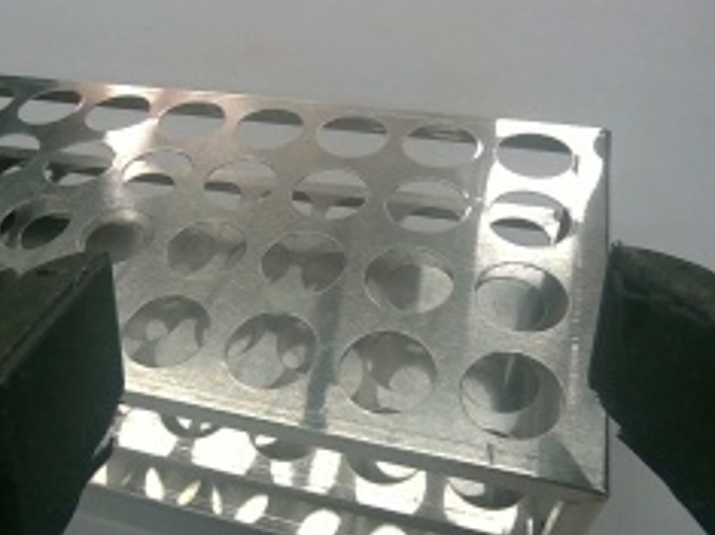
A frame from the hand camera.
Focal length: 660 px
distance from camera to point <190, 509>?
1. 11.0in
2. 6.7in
2
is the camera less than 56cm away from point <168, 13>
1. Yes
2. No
1
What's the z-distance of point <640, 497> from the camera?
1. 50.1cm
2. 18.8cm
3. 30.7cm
2
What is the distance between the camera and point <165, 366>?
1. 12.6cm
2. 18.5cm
1
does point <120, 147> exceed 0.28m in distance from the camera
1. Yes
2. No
2
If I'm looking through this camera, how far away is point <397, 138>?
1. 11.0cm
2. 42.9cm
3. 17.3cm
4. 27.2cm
3
